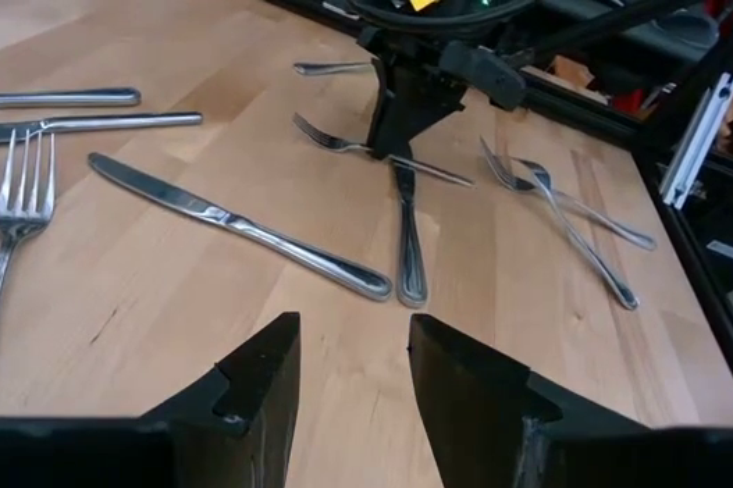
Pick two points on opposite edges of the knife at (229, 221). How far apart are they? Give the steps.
True size ≈ 21.5 cm
Edges: (88, 158), (389, 292)
Apparent size = √((389 − 88)² + (292 − 158)²) = 329 px
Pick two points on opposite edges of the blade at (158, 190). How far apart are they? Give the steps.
True size ≈ 10.2 cm
Edges: (87, 158), (225, 221)
Apparent size = √((225 − 87)² + (221 − 158)²) = 152 px
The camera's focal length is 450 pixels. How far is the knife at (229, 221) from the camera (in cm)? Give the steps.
Depth = focal length × true size ÷ apparent size = 450 × 21.5 ÷ 329 = 29.4 cm
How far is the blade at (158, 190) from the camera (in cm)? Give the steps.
Depth = focal length × true size ÷ apparent size = 450 × 10.2 ÷ 152 = 30.2 cm
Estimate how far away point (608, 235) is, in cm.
41.0
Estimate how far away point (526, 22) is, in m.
0.804
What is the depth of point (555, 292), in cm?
33.2
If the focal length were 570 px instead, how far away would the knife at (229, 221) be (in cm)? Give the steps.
Depth = focal length × true size ÷ apparent size = 570 × 21.5 ÷ 329 = 37.2 cm
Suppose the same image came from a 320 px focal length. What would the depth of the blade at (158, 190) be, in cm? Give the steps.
Depth = focal length × true size ÷ apparent size = 320 × 10.2 ÷ 152 = 21.5 cm
